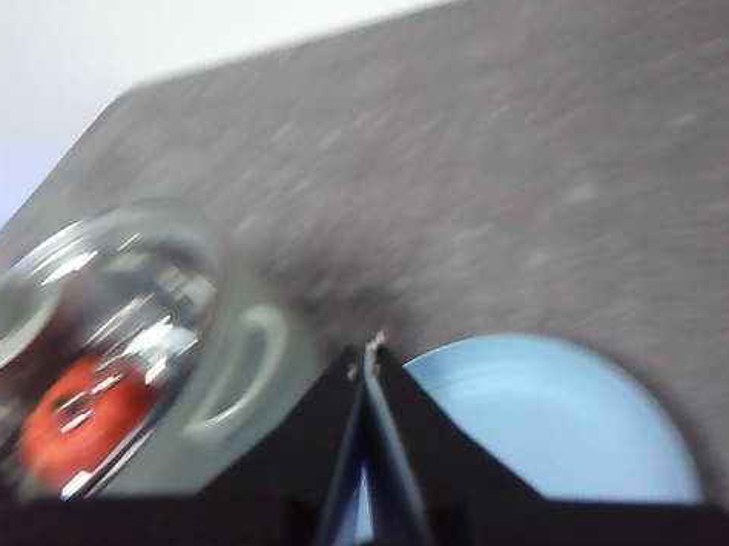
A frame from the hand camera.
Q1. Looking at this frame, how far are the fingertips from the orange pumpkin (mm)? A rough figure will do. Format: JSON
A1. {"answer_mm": 314}

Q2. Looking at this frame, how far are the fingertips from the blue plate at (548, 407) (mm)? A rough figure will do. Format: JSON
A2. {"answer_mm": 275}

